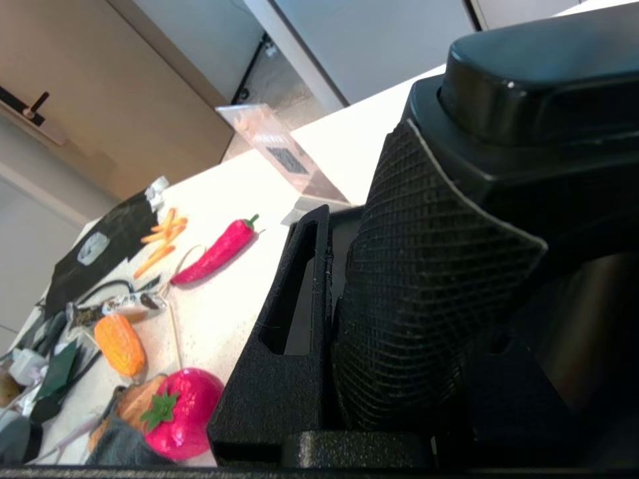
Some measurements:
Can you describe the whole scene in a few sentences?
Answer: A black gripper with a mesh-textured pad fills the right side of a tilted view over a white table. On the table are a red chilli, a shiny red tomato-like item with a green top, orange stick-shaped pieces, an orange corn-like item, a clear stand and a clutter of dark cloth and other objects. Pale doors or panels and a patch of floor can be seen beyond the table.
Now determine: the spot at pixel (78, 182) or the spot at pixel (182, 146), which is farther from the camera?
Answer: the spot at pixel (182, 146)
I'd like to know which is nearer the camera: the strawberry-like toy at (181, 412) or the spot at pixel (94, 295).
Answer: the strawberry-like toy at (181, 412)
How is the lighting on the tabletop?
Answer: It is bright, with parts of the white surface looking washed out.
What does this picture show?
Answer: It shows a close-up of a black gripper above a white table scattered with toy-like food and other assorted items.
